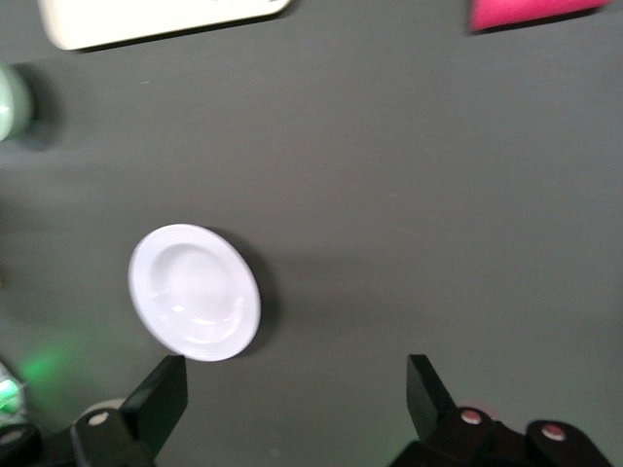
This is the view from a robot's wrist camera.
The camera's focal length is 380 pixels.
nearer to lens (the spot at <486, 358> / the spot at <516, 183>): the spot at <516, 183>
viewer distance to the spot at <356, 236>: 50 centimetres
estimated depth of the spot at <90, 224>: 64 centimetres
which farther the spot at <320, 318> or the spot at <21, 338>: the spot at <21, 338>
depth reading for the spot at <179, 27>: 49 centimetres
est. distance the spot at <486, 358> to the spot at <90, 224>: 65 centimetres
